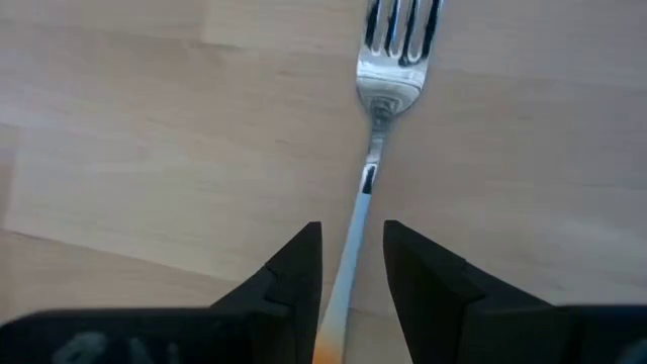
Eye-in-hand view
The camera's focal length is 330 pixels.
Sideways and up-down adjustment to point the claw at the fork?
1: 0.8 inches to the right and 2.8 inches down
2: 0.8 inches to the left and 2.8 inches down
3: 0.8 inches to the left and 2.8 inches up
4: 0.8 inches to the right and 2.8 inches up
4
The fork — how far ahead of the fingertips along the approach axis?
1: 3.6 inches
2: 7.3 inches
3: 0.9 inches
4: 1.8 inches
4
